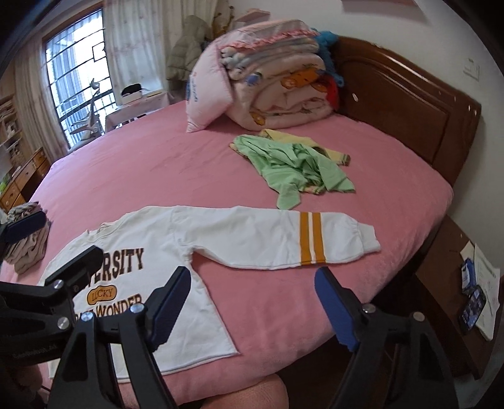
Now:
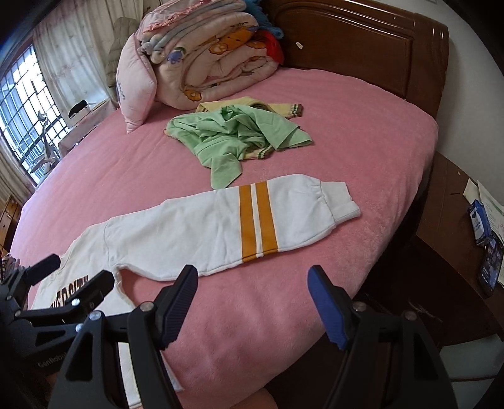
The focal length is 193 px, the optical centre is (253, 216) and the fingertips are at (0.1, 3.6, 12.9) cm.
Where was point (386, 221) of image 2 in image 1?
[396, 259]
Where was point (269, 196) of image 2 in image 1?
[321, 224]
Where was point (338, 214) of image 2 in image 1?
[366, 246]
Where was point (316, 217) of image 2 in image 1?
[352, 245]
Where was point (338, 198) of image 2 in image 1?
[367, 236]
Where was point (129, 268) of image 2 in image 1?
[204, 251]
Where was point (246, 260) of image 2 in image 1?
[304, 264]
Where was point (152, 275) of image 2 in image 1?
[223, 261]
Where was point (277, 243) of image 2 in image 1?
[325, 256]
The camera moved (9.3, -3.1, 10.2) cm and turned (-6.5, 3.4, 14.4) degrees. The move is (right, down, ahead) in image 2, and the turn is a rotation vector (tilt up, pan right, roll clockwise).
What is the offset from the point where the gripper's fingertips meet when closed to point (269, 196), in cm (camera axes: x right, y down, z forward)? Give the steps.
In image 1: (321, 224)
Lens distortion: too large to triangulate
Depth ≈ 30.5 cm
Right of the camera ≈ 2.7 cm
Down from the camera ≈ -3.2 cm
Offset = (right, down, depth) - fingertips = (2.7, -3.2, 30.5) - (0.1, 3.6, 12.9) = (2.6, -6.8, 17.6) cm
Between the fingers? no
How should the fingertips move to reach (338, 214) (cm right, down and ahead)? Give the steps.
In image 1: (366, 246)
Lens distortion: large, but it has little effect on this depth
Without the rotation = (366, 246) rotated by (6.5, -3.4, -14.4) degrees = (352, 197)
Shift in y = 197 - 214 = -17 px
Pixels from centre = 197 - 216 = -19 px
Depth = (focal length · move down - pixels from centre · move ahead) / shift = (193 · (-3.1) - (-19) · 10.2) / (-17) = (-598.3 - (-193.8)) / (-17) = -404.5 / (-17) = 23.8 cm
Right of the camera ≈ 11.4 cm
Down from the camera ≈ -0.4 cm
Offset = (right, down, depth) - fingertips = (11.4, -0.4, 23.8) - (0.1, 3.6, 12.9) = (11.3, -4.0, 10.9) cm
Between the fingers? no
